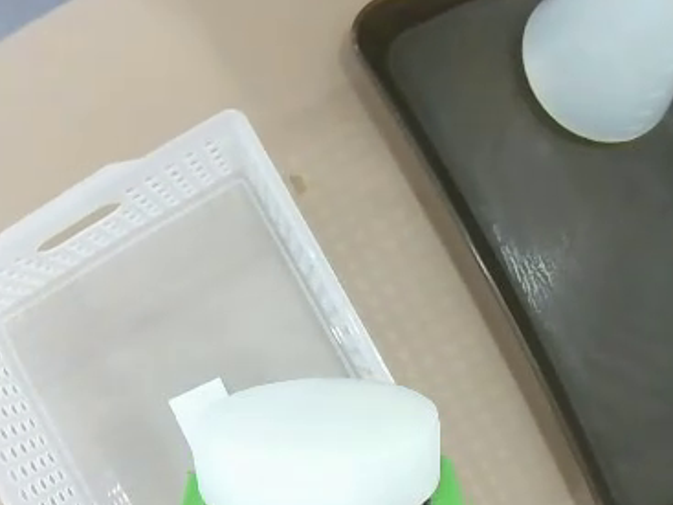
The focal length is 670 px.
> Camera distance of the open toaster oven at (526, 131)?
I can't tell, because I don't see any open toaster oven.
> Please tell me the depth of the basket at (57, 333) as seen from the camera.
The depth is 37.9 centimeters.
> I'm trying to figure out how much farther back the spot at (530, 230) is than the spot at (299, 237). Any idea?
It's 7.6 centimeters farther away.
